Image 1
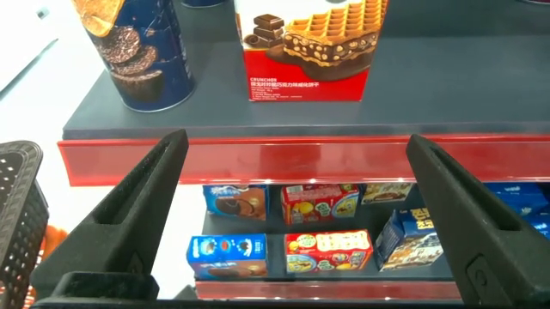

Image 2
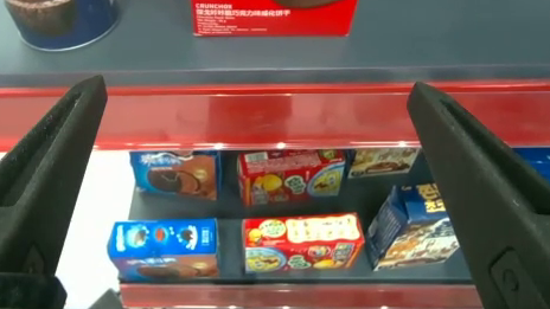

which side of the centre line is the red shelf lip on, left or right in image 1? right
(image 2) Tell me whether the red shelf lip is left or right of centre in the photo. right
